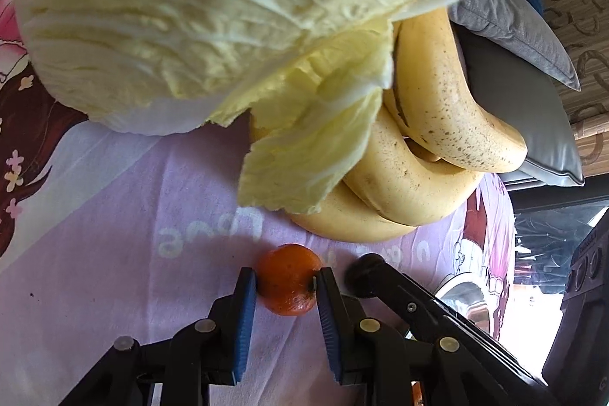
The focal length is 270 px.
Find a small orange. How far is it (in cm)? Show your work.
Position in the image: (290, 279)
Edge pixels: (256, 274), (313, 283)
Size in the image = √((313 − 256)² + (283 − 274)²) = 58 px
Physical size ≈ 2.5 cm
Distance from the camera = focal length × physical size / size in the image = 270 × 2.5 / 58 = 11.6 cm
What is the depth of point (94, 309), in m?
0.082
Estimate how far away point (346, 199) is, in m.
0.115
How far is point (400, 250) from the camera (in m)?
0.167
